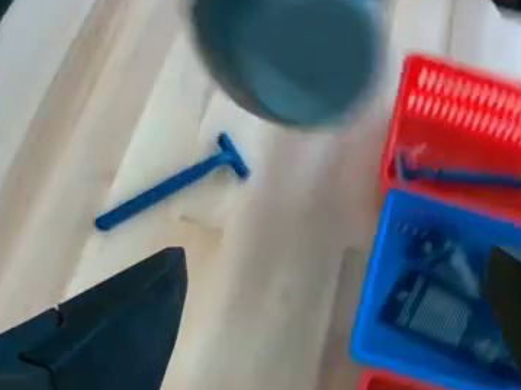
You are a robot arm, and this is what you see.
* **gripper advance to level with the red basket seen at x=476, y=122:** 28.7 centimetres
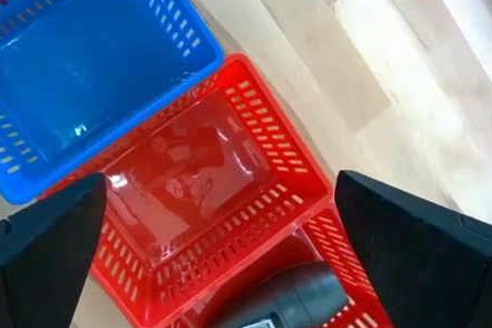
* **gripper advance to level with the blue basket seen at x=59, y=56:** 16.5 centimetres
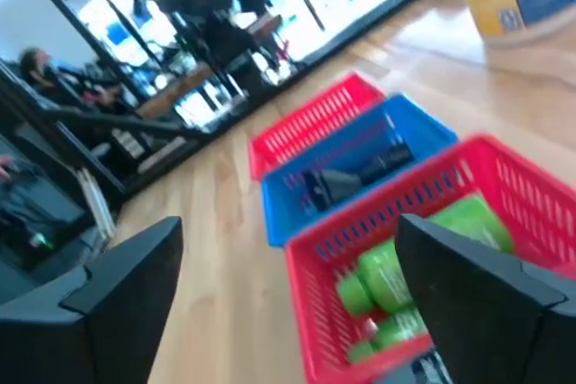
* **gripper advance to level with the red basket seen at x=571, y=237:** 7.0 centimetres
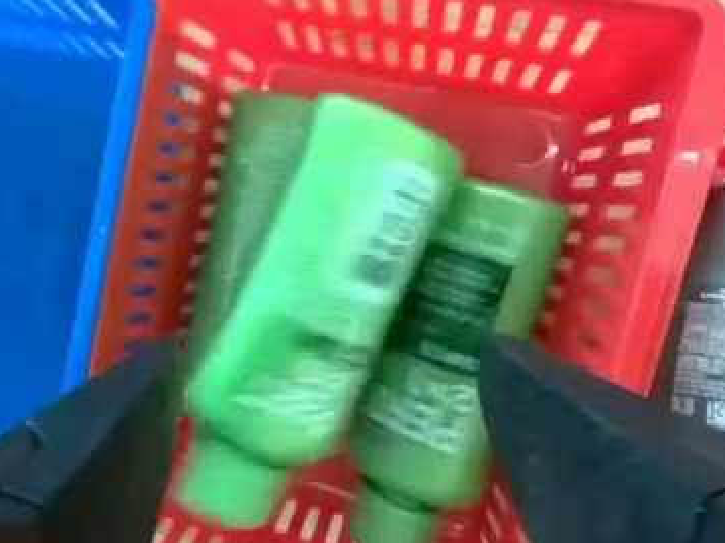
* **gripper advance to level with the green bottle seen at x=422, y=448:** 4.0 centimetres
